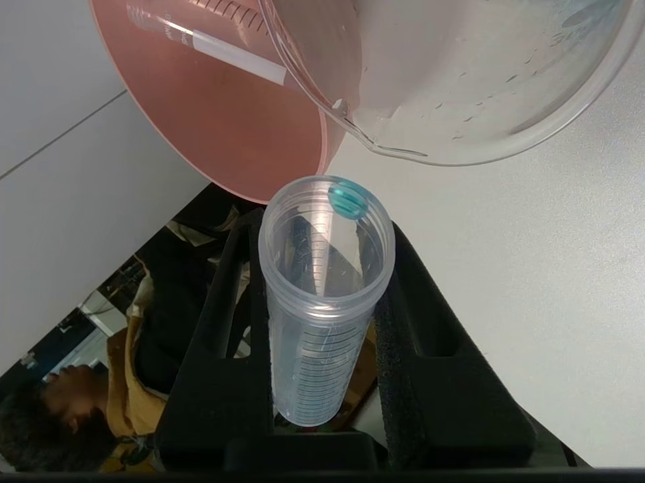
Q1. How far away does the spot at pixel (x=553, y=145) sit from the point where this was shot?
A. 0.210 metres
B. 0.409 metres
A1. A

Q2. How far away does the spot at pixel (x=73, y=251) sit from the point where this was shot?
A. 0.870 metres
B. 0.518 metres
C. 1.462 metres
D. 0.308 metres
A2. B

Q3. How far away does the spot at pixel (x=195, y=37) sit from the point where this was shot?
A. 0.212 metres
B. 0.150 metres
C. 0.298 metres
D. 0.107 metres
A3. A

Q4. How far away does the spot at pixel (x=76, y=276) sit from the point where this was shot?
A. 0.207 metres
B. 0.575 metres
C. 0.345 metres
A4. B

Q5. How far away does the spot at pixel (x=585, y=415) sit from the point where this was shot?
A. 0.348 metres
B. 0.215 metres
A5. A

